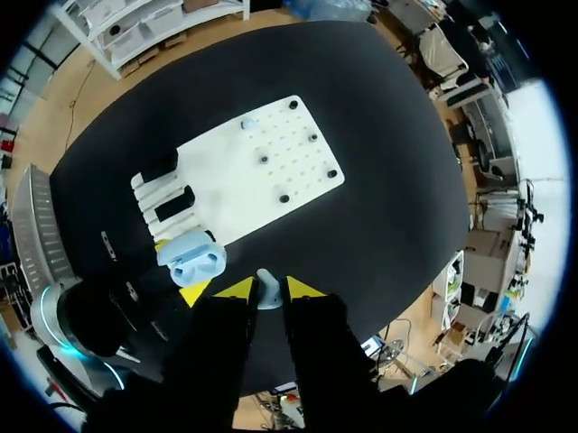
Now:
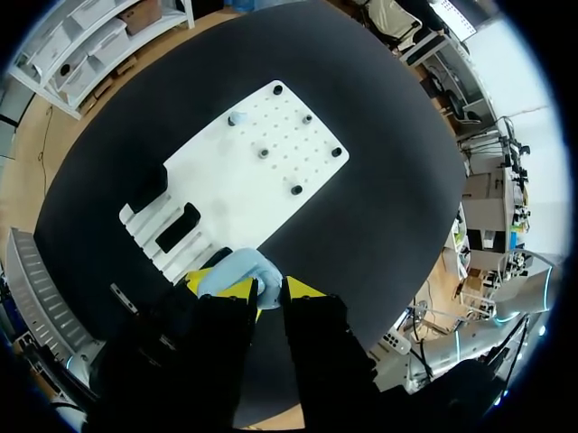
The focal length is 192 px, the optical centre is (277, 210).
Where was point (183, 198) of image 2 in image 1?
[187, 180]
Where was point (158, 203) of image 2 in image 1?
[166, 179]
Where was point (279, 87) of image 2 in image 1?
[295, 103]
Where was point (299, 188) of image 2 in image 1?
[286, 198]
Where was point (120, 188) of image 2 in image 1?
[134, 159]
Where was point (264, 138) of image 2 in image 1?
[268, 146]
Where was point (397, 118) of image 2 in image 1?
[407, 155]
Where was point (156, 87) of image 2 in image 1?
[189, 78]
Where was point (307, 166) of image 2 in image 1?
[300, 180]
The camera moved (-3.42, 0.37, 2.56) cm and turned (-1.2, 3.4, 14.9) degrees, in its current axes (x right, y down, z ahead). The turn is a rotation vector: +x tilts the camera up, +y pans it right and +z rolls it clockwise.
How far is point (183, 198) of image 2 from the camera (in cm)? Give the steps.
In image 1: (187, 180)
Lens distortion: too large to triangulate
Depth: about 21.0 cm
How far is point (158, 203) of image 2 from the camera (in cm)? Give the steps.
In image 1: (166, 179)
Lens distortion: too large to triangulate
Depth: about 20.3 cm
